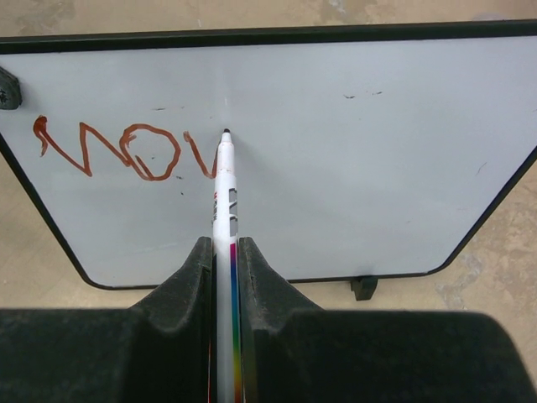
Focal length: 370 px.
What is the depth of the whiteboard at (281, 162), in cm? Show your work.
Physical span ~ 29.5 cm
Endpoints: (24, 171), (529, 154)
Apparent span = sqrt((529 - 24)**2 + (171 - 154)**2) = 505 px
Depth = focal length * physical span / apparent span = 370 * 29.5 / 505 = 21.6 cm
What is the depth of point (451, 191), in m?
0.237
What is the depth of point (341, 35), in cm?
15.5
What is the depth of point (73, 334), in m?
0.033
